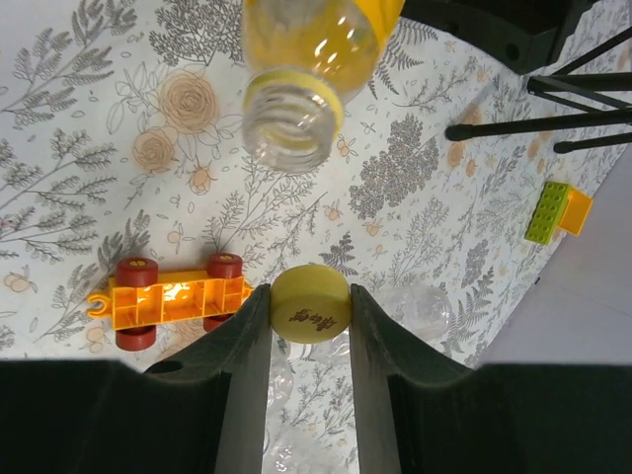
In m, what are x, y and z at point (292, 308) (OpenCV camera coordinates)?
(-0.007, 0.020, 0.114)

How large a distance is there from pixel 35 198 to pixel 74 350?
11.1 centimetres

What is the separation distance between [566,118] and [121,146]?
0.387m

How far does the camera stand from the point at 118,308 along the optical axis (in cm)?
26.2

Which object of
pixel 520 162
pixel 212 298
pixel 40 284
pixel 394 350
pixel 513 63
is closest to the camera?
pixel 394 350

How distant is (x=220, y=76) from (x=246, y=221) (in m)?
0.112

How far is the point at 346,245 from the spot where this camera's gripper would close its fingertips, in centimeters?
24.8

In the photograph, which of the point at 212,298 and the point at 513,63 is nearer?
the point at 513,63

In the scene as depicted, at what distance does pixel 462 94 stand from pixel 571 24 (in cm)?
28.3

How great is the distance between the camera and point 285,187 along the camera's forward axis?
33.5 cm

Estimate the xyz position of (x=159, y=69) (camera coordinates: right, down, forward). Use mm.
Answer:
(-103, -113, 254)

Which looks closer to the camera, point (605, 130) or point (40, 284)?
point (40, 284)

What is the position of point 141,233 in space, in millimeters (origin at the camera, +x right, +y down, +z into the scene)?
(-126, -6, 278)

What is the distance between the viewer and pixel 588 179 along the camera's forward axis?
2.227 feet

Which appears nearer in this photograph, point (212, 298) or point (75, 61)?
point (75, 61)

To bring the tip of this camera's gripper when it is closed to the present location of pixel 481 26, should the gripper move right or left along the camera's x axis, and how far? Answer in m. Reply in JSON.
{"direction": "right", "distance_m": 0.075}

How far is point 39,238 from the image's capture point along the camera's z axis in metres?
0.243

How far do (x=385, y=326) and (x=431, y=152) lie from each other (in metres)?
0.366

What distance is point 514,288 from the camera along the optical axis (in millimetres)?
643

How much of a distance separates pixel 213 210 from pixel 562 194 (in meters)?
0.528

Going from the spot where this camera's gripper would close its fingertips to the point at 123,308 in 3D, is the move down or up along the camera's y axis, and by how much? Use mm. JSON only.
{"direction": "down", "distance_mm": 27}

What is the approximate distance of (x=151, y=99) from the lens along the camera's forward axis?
256 mm

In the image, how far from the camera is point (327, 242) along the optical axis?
379 mm

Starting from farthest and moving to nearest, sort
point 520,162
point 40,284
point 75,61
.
point 520,162
point 40,284
point 75,61

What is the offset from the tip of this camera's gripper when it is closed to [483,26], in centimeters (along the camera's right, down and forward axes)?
(7.6, -11.5, 2.2)

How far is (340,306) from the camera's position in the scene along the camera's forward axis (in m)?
0.125

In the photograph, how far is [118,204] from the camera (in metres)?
0.264
